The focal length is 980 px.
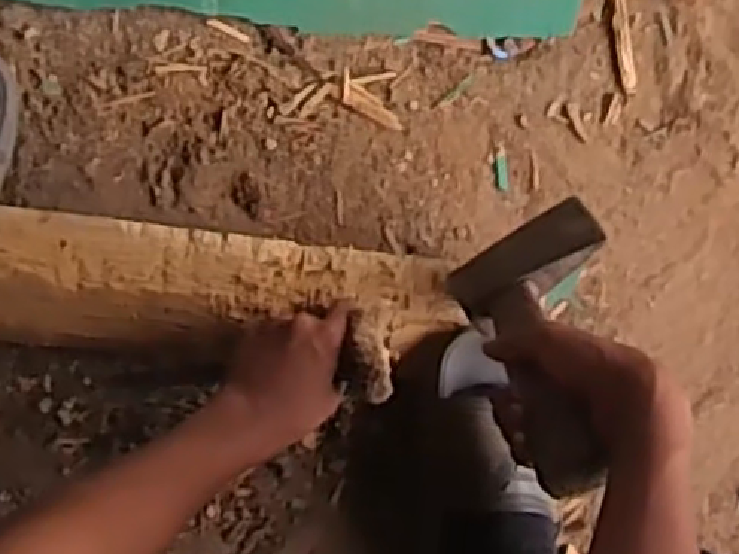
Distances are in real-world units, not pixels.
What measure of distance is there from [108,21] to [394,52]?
0.230 m

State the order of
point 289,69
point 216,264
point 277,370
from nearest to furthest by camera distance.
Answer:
1. point 277,370
2. point 216,264
3. point 289,69

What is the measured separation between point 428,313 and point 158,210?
22.2 centimetres

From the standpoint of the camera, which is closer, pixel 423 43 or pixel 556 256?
pixel 556 256

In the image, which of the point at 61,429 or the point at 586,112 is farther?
the point at 586,112

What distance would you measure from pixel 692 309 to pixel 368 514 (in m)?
0.326

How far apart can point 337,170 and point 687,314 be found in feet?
1.057

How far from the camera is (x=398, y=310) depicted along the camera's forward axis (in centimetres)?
74.0

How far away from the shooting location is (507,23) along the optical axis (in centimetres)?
82.1

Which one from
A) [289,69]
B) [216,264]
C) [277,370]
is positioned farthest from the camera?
[289,69]

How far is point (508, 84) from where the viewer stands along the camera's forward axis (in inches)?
32.46

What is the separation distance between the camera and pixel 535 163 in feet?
2.684

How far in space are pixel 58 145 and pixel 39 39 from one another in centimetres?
8.3

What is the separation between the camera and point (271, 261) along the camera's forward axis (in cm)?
72.2

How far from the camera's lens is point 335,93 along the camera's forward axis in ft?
2.600

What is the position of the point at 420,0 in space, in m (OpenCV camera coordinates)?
(0.042, -0.223, 0.796)

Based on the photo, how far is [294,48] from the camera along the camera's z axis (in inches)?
31.19

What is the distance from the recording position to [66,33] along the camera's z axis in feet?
2.492

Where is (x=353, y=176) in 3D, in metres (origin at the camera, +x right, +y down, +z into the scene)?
(-0.013, -0.081, 0.789)

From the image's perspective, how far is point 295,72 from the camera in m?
0.787

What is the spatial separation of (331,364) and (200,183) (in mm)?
199

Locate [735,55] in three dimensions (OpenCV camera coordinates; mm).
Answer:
(319, -193, 863)
